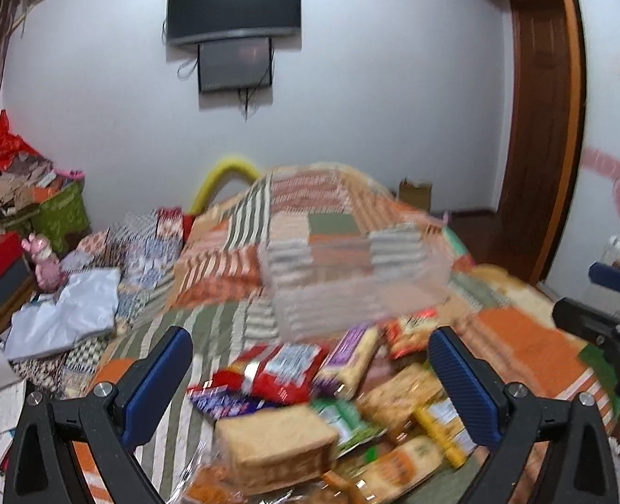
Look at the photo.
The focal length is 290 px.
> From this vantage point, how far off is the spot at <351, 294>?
410 mm.
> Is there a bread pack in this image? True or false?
True.
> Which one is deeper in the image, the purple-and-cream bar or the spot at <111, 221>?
The spot at <111, 221>.
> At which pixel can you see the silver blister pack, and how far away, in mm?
The camera can't see the silver blister pack from here.
